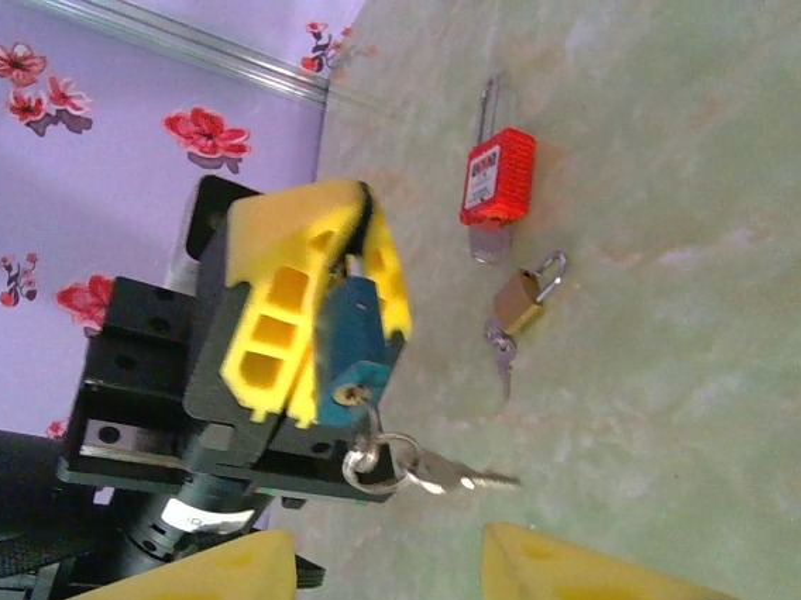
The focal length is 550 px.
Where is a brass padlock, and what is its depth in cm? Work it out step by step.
Position in the image: (519, 299)
Edges: (500, 321), (564, 256)
Size in the image = √((564 − 500)² + (321 − 256)²) = 91 px
Physical size ≈ 4.5 cm
Distance from the camera = focal length × physical size / size in the image = 550 × 4.5 / 91 = 27.2 cm
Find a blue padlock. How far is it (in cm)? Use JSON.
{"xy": [353, 369], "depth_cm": 11.7}
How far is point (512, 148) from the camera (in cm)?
29.4
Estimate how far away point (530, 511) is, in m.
0.254
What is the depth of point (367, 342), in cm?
11.8
